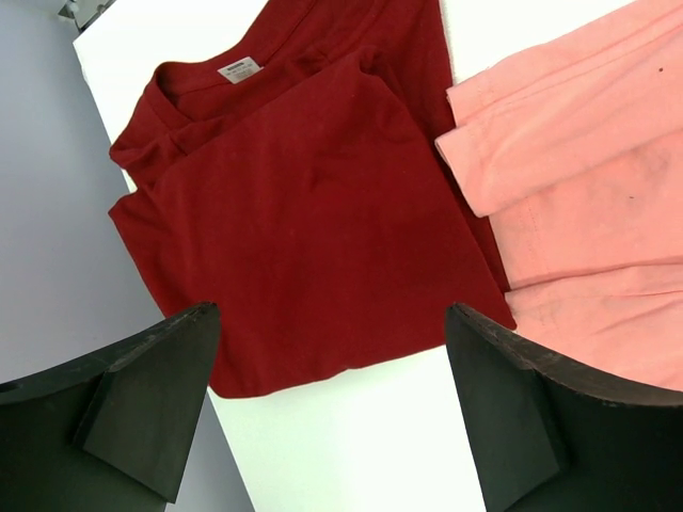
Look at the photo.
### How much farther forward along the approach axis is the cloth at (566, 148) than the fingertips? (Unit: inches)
Around 4 in

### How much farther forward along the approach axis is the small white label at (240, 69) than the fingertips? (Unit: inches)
Around 8 in

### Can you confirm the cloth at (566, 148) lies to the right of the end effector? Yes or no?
Yes

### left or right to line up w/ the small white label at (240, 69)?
Left

